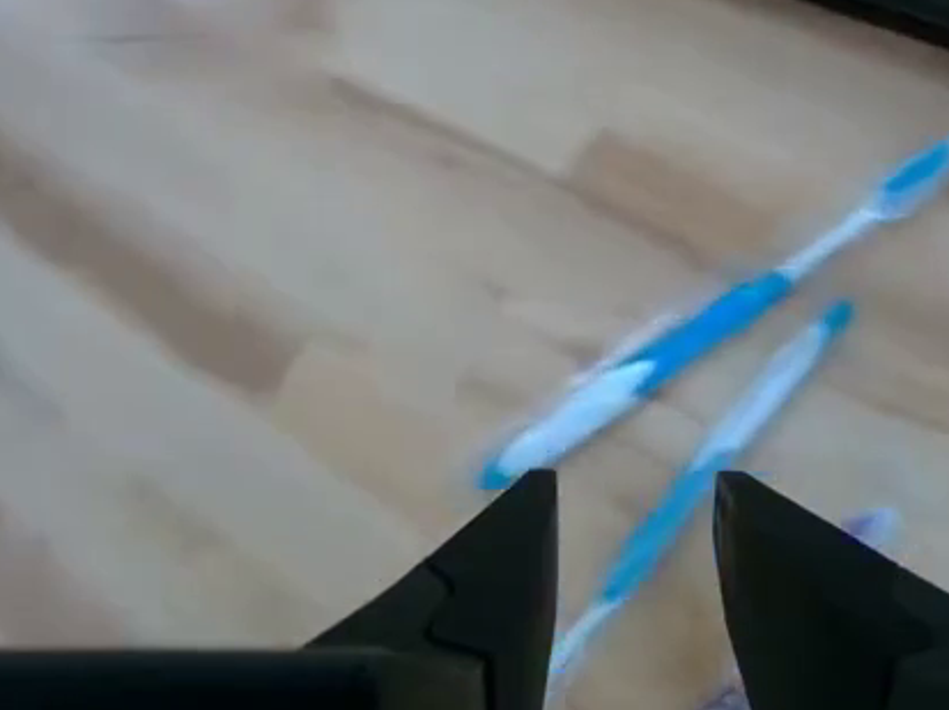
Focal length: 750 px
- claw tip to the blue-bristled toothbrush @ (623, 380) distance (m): 0.133
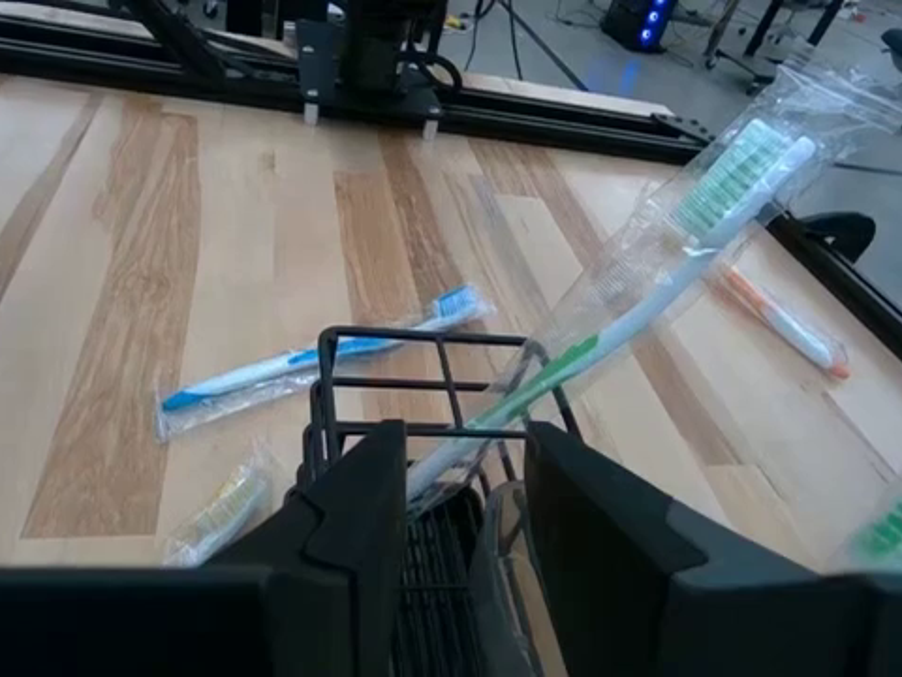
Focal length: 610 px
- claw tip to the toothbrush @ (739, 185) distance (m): 0.092
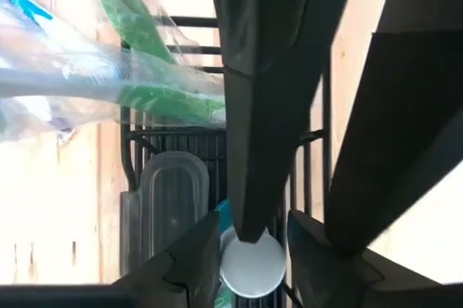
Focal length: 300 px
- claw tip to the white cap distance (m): 0.016
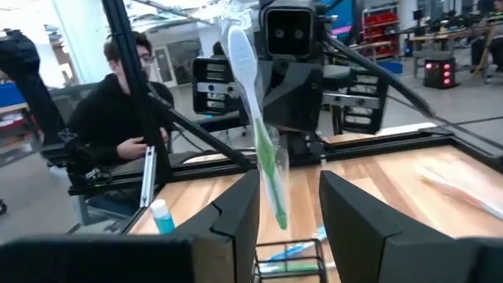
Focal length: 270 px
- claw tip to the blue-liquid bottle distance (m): 0.378
